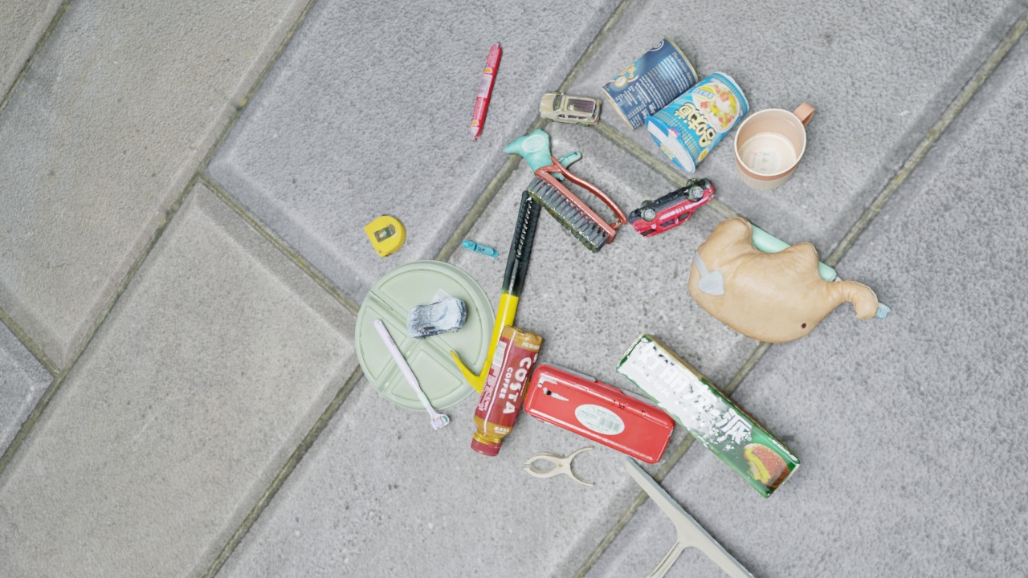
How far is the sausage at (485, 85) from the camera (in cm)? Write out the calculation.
Edges: (497, 43), (473, 139)
True size ≈ 14.8 cm
Apparent size = √((497 − 473)² + (139 − 43)²) = 99 px
Focal length ≈ 740 px
Depth = focal length × true size / apparent size = 740 × 14.8 / 99 = 110.6 cm
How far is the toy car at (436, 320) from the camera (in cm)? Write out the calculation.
Edges: (407, 323), (467, 310)
True size ≈ 8.8 cm
Apparent size = √((467 − 407)² + (323 − 310)²) = 61 px
Depth = focal length × true size / apparent size = 740 × 8.8 / 61 = 106.8 cm
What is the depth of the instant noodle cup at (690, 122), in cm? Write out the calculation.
Edges: (660, 150), (744, 94)
True size ≈ 13.4 cm
Apparent size = √((744 − 660)² + (150 − 94)²) = 101 px
Depth = focal length × true size / apparent size = 740 × 13.4 / 101 = 98.2 cm
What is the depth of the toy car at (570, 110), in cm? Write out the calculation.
Edges: (540, 104), (600, 113)
True size ≈ 8.8 cm
Apparent size = √((600 − 540)² + (113 − 104)²) = 61 px
Depth = focal length × true size / apparent size = 740 × 8.8 / 61 = 106.8 cm
